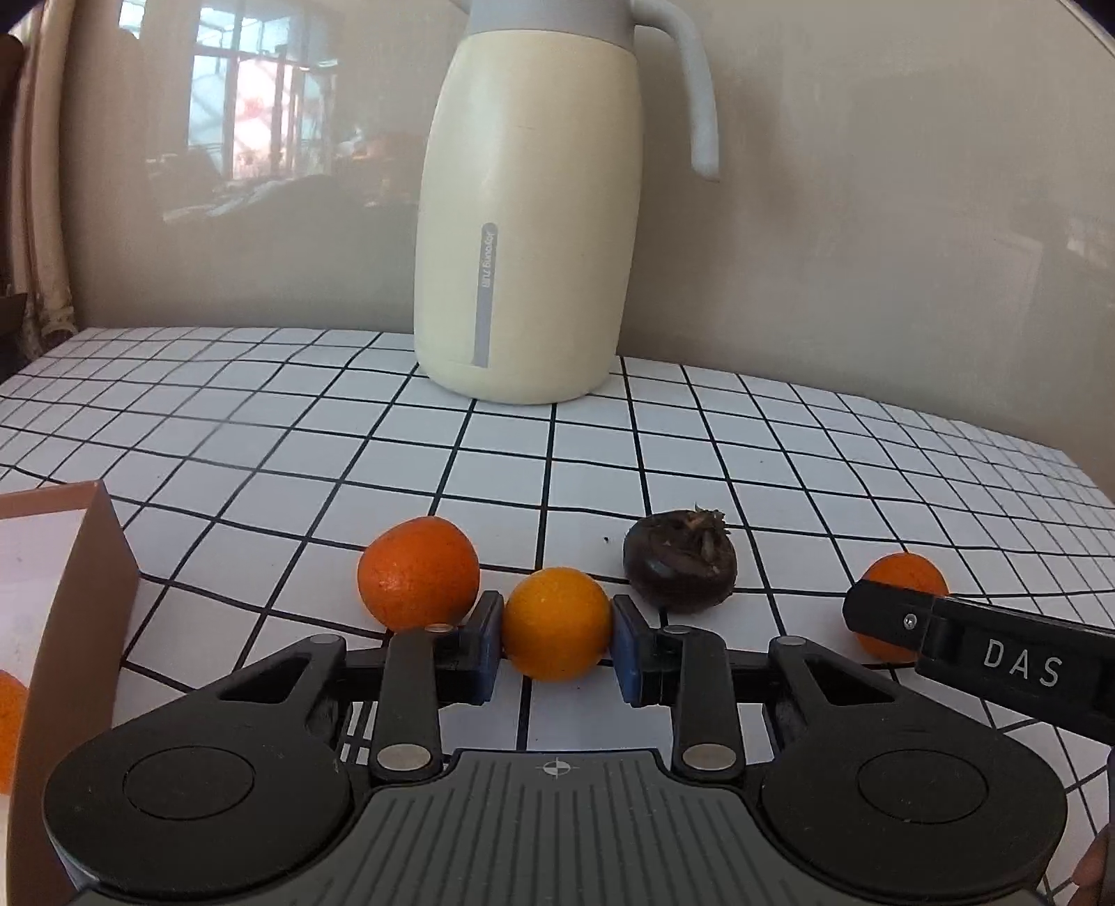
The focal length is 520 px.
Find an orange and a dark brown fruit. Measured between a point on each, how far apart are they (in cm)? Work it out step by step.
Orange: pixel (419, 573), depth ~ 14.9 cm
Dark brown fruit: pixel (679, 555), depth ~ 18.0 cm
Offset in the image plane ~ 8.4 cm
Depth offset = 18.0 - 14.9 = 3.1 cm
Distance = sqrt(offset in the image plane**2 + depth offset**2) = sqrt(8.4**2 + 3.1**2) = 9.0 cm
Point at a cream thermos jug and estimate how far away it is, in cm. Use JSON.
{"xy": [532, 174], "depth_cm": 23.3}
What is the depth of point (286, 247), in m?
0.383
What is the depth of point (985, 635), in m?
0.082
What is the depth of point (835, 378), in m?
0.422
